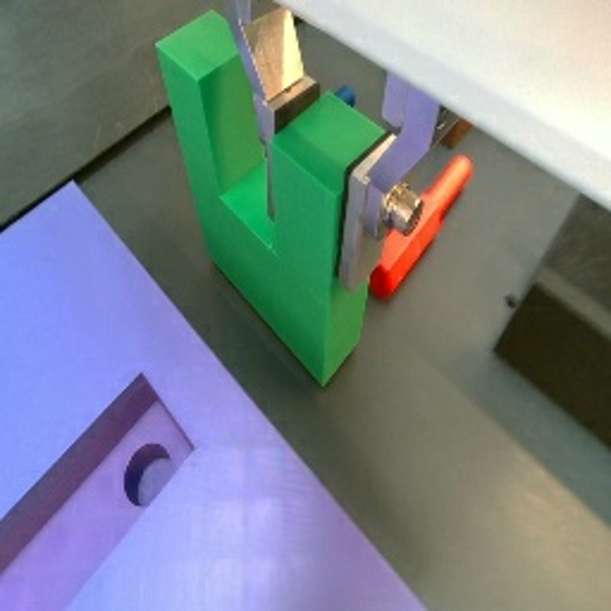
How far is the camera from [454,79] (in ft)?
0.22

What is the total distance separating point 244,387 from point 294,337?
0.03 meters

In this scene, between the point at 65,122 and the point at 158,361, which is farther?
the point at 65,122

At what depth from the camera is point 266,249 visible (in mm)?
177

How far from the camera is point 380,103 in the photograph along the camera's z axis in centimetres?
30.9

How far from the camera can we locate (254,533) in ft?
0.39

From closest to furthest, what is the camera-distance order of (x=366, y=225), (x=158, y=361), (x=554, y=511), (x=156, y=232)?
(x=366, y=225) < (x=158, y=361) < (x=554, y=511) < (x=156, y=232)

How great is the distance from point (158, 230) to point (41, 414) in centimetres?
13.3

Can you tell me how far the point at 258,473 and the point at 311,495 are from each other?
0.02m

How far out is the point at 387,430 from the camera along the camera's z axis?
189 mm

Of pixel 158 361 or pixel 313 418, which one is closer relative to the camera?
pixel 158 361

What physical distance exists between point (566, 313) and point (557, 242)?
2.85 inches

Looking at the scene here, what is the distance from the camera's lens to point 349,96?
28.8 centimetres

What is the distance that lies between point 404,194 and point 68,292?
0.468 ft

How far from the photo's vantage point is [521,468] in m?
0.18

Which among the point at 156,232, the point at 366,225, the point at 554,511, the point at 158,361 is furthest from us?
the point at 156,232

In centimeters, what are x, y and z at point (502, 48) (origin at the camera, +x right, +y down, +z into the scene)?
(3.5, -3.4, 6.4)

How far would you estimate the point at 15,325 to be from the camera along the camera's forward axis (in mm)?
155

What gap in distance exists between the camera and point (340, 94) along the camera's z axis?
0.29 meters

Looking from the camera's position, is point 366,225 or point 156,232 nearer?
point 366,225

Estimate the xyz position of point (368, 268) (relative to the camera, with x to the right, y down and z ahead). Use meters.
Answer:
(0.028, -0.012, 0.147)

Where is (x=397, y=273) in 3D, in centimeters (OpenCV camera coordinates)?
(5.7, -1.5, 21.4)

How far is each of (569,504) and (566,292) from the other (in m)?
0.07
